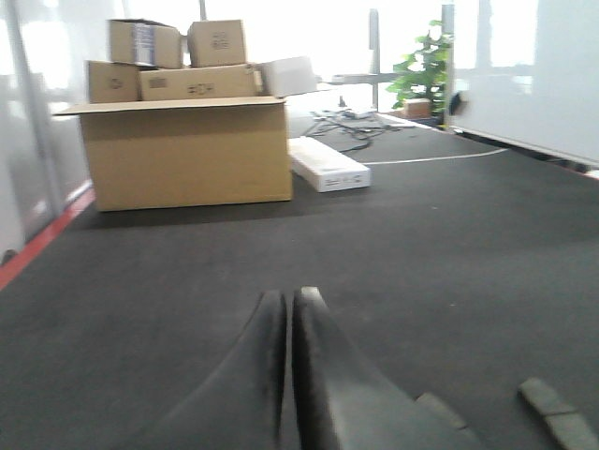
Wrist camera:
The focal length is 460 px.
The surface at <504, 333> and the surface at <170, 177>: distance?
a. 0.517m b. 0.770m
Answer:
b.
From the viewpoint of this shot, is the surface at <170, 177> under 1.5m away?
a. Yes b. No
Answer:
a.
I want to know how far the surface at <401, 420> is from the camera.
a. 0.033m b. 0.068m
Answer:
b.
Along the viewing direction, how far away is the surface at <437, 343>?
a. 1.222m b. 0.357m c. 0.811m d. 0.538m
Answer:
d.
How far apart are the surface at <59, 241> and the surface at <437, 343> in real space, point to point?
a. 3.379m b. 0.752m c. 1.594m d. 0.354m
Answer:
b.
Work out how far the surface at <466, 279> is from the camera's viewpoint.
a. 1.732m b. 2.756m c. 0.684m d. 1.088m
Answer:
c.
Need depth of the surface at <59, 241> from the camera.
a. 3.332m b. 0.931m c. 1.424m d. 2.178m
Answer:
b.
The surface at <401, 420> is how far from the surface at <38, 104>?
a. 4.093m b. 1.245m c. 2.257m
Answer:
b.
